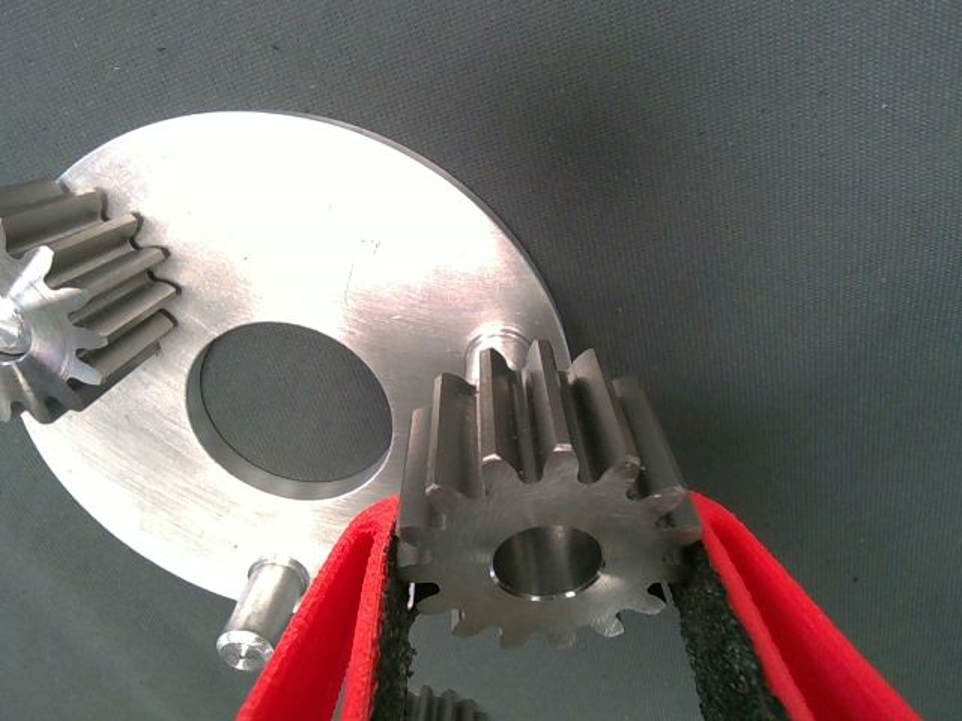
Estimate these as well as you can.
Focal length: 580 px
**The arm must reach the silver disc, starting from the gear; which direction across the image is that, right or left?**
left

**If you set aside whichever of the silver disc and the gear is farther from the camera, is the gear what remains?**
yes

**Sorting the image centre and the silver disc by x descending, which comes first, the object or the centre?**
the centre

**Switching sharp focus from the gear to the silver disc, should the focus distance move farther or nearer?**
farther

